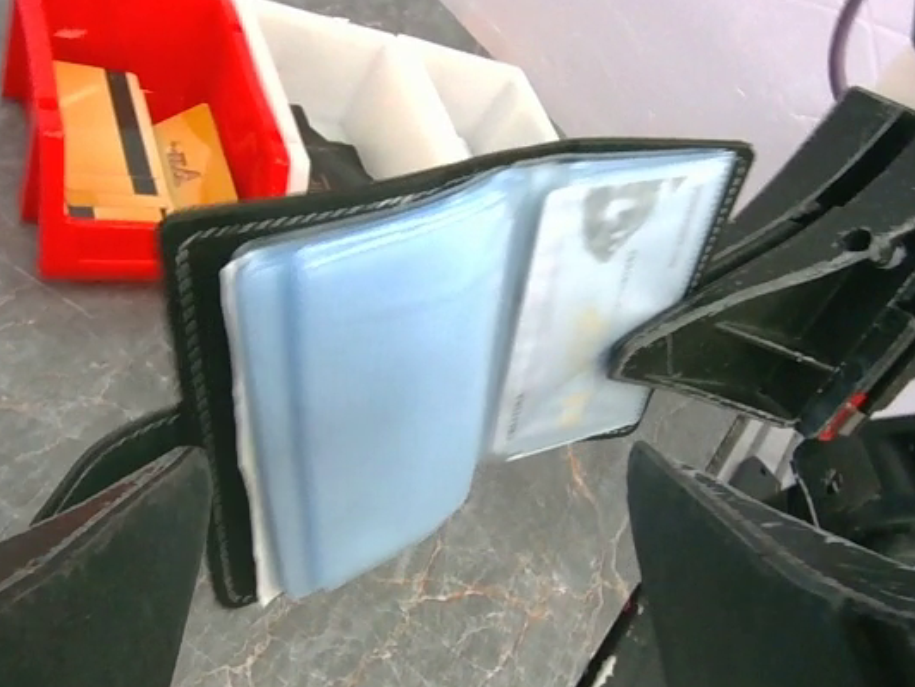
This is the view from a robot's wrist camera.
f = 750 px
<question>What's the lateral misalignment of the credit card at pixel <589, 309> relative to the jaws?
A. left: 4.6 centimeters
B. right: 4.6 centimeters</question>
<answer>B</answer>
<question>Check whether the end effector's approach axis comes within 2 centimeters of the card holder at pixel <195, 352>.
A. Yes
B. No</question>
<answer>B</answer>
<question>the depth at the credit card at pixel <589, 309>?
A. 20.0 centimeters
B. 31.8 centimeters</question>
<answer>A</answer>
<question>what's the forward distance to the card holder at pixel <195, 352> from the fingertips along the gripper's axis
Use cm.</question>
<answer>0.9 centimeters</answer>
